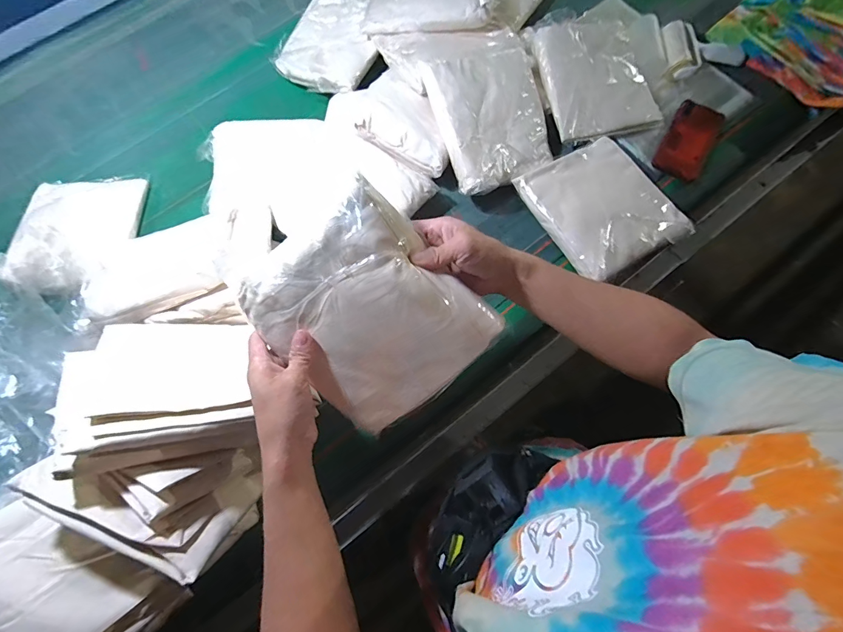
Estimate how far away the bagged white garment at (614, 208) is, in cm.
62.6
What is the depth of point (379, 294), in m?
0.39
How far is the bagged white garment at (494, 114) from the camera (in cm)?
66.2
